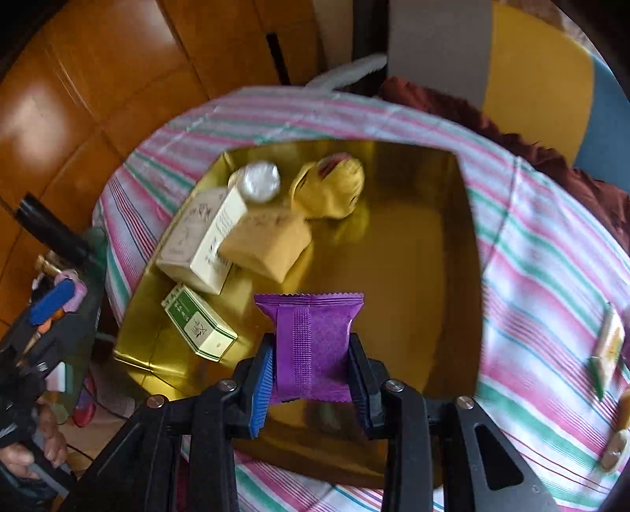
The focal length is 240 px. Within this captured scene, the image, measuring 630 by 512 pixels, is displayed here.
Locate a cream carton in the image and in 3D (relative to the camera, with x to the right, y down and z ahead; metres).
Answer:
[201,241], at (-0.094, -0.029, 0.195)

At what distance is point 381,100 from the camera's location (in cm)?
39.3

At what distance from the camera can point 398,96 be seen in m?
0.35

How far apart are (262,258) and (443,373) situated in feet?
0.56

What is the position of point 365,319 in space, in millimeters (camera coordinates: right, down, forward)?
(45, 36, 189)

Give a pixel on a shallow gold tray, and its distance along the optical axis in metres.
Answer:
[413,235], 0.214 metres

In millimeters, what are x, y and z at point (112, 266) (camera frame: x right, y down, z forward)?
(-318, -13, 295)

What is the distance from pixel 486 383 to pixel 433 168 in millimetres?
212

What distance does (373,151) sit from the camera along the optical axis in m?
0.23

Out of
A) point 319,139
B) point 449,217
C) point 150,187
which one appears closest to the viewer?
point 449,217

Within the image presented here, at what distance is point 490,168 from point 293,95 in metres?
0.43

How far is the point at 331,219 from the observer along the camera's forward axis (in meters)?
0.24

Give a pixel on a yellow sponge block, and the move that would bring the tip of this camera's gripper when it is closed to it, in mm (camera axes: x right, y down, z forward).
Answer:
(268, 244), offset (-35, -61, 67)

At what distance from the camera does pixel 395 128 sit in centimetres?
30.3

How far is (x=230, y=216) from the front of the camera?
0.735ft

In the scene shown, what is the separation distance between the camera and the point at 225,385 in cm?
8.0

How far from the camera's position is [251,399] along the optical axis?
0.07 metres

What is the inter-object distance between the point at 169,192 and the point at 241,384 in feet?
1.30

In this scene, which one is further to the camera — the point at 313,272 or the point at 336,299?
the point at 313,272

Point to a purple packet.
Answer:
[311,343]

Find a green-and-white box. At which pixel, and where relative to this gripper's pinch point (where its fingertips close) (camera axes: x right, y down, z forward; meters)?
(199, 323), offset (-0.088, 0.002, 0.047)

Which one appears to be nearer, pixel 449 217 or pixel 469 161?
pixel 449 217
